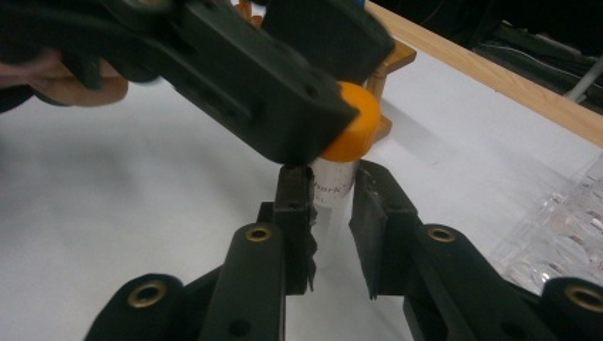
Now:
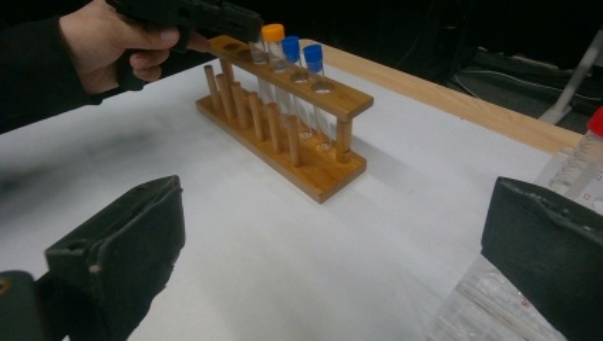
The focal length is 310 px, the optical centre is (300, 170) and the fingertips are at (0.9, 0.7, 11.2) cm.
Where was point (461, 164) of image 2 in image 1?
[493, 140]
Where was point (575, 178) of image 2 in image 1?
out of view
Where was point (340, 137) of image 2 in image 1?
[371, 92]
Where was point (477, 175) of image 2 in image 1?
[509, 154]
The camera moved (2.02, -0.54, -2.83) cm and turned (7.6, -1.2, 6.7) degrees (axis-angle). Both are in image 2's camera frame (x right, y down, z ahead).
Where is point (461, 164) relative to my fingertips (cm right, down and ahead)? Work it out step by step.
Match in image 1: (493, 140)
Lens distortion: small
Without the rotation = (493, 140) rotated by (-7.6, 1.2, -6.7) degrees = (498, 158)
Shift in x = 498 − 461 = 37 px
Pixels from centre = 498 − 300 = 198 px
Depth = (focal length × move right − pixels from centre × move ahead) / shift = (310 × 2.02 − 198 × (-2.83)) / 37 = (626.2 − (-560.34)) / 37 = 1186.54 / 37 = 32.1 cm
Right of the camera = (x − centre x) × depth / focal length = (461 − 300) × 32.1 / 310 = 16.7 cm
Down from the camera = (y − centre y) × depth / focal length = (164 − 170) × 32.1 / 310 = -0.6 cm
Offset = (right, down, depth) − fingertips = (16.7, -0.6, 32.1) − (0.9, 0.7, 11.2) = (15.8, -1.3, 20.9) cm
Would closing now pinch that exact spot? no
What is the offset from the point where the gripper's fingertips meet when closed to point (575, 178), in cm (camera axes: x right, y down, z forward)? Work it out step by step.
Match in image 1: out of view, so can't triangulate
Estimated depth ≈ 18.7 cm
Right of the camera = (x − centre x) × depth / focal length = (575 − 300) × 18.7 / 310 = 16.6 cm
Down from the camera = (y − centre y) × depth / focal length = (178 − 170) × 18.7 / 310 = 0.5 cm
Offset = (right, down, depth) − fingertips = (16.6, 0.5, 18.7) − (0.9, 0.7, 11.2) = (15.7, -0.2, 7.5) cm
Would closing now pinch that exact spot? no
